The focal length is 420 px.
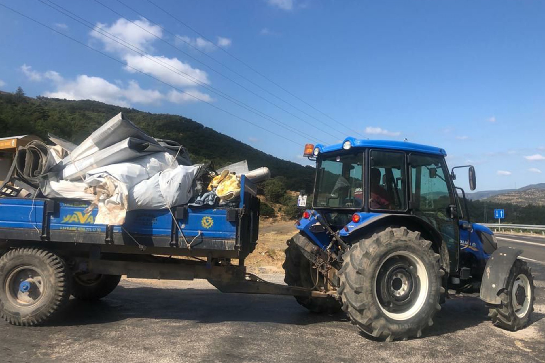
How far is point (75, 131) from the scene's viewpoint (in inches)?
840

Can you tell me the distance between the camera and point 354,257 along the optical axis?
492 cm

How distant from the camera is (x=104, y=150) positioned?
529cm

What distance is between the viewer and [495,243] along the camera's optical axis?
261 inches

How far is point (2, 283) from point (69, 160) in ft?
5.43

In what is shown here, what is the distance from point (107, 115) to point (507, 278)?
44629mm

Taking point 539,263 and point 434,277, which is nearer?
point 434,277

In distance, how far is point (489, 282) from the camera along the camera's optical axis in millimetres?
5474

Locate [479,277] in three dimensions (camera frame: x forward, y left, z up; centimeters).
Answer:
(613, -303, -141)

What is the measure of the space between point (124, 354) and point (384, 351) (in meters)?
2.70

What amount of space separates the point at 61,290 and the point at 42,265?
1.24ft

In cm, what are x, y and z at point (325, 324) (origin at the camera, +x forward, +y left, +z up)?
(561, -71, -191)

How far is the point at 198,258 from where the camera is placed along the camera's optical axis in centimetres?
563

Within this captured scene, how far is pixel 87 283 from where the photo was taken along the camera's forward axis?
253 inches

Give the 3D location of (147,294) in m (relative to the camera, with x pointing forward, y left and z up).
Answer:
(7.49, 2.22, -2.01)

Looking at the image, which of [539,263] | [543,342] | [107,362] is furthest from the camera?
[539,263]

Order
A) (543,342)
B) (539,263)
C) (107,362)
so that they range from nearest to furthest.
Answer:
1. (107,362)
2. (543,342)
3. (539,263)

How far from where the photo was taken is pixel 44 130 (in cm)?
2003

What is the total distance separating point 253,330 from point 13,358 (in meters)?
2.50

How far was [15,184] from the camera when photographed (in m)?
5.38

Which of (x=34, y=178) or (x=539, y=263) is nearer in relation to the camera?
(x=34, y=178)

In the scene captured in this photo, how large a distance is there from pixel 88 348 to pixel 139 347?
1.68ft

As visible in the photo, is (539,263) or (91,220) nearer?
(91,220)
